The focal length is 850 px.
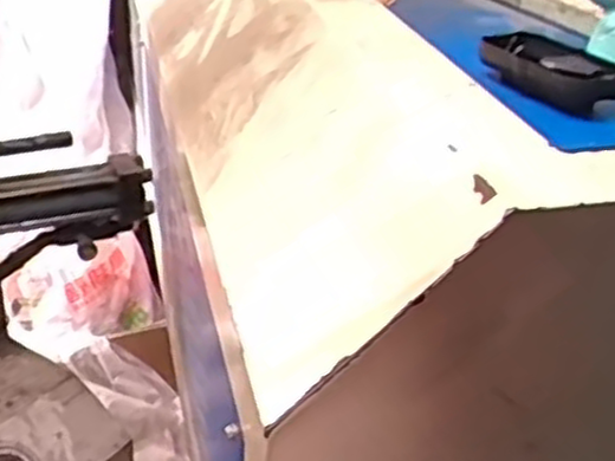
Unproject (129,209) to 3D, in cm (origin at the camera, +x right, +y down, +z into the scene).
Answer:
(-23.3, -2.7, 110.9)

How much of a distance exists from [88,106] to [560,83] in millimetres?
1687

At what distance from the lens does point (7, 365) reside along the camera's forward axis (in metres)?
1.21

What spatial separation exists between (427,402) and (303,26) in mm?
449

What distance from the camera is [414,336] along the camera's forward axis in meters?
0.46

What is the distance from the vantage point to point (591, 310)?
1.872ft

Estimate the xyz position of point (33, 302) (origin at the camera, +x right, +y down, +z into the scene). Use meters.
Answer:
(-0.613, 0.160, 1.895)

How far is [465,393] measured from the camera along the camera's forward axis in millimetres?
489

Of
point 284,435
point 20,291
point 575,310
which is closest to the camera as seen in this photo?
point 284,435

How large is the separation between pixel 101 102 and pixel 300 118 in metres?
1.52

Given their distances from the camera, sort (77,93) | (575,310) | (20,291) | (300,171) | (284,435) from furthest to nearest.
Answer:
(77,93), (20,291), (300,171), (575,310), (284,435)

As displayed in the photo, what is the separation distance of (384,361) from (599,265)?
6.32 inches

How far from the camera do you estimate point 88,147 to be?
2.10 meters

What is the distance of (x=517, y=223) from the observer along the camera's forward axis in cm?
46.9

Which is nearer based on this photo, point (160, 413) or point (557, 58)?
point (557, 58)

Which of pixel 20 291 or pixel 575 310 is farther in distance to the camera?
pixel 20 291

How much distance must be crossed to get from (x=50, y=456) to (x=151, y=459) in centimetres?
74.9

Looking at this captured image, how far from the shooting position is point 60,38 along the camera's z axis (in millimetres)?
2105

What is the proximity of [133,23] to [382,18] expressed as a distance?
1.45 meters

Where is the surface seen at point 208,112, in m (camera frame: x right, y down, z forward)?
(-0.098, -0.117, 0.845)

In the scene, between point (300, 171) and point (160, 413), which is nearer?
point (300, 171)

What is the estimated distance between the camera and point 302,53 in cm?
76.5

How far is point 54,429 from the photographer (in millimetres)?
1118
